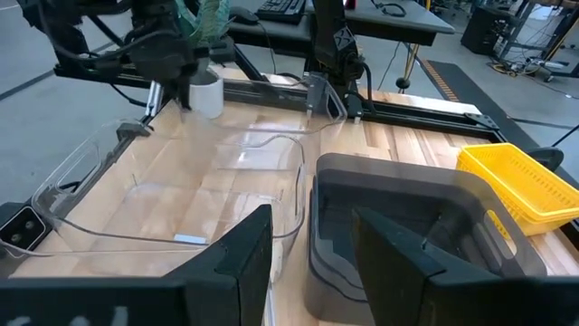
What's the camera depth reading for point (298, 176)? -> Roughly 49.1 cm
how far is it point (332, 215) to point (298, 176) -> Roughly 12.4 cm
What's the as-the-crow-flies distance from point (363, 296) to point (441, 94)? -> Roughly 324.7 cm
